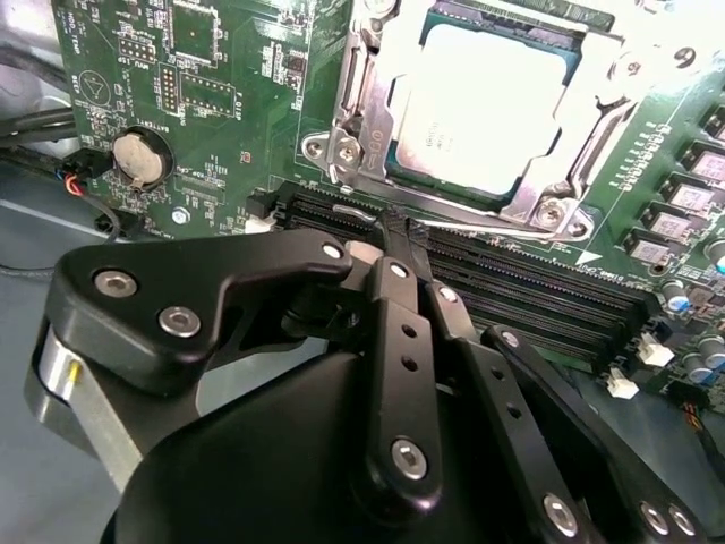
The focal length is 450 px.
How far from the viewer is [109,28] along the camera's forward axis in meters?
0.148

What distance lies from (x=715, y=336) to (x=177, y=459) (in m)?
0.188

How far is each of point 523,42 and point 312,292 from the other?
0.281ft

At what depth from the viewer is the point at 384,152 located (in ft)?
0.471

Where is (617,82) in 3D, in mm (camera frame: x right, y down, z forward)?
(69, -50, 119)

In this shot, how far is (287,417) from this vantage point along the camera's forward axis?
7.0cm

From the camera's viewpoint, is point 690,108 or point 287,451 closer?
point 287,451

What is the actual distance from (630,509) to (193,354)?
7.7 centimetres

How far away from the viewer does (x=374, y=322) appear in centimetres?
9.5

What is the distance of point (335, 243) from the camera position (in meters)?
0.116

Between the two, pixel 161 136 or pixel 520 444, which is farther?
pixel 161 136

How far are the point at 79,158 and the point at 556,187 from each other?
17.3cm

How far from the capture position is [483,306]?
17.8cm

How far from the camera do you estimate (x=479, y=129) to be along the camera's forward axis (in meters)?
0.132

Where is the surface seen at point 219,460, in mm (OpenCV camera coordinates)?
(-19, 25, 59)

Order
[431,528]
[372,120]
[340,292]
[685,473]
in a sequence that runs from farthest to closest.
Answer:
[685,473] > [372,120] > [340,292] > [431,528]

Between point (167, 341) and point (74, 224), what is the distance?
0.539 ft

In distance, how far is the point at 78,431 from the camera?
2.91 inches

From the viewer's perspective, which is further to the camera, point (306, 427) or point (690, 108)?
point (690, 108)

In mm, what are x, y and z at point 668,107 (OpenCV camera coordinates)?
(86, -45, 124)

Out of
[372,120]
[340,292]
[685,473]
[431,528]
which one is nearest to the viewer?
[431,528]

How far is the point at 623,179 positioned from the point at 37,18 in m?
0.215

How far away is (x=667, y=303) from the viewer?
153 millimetres
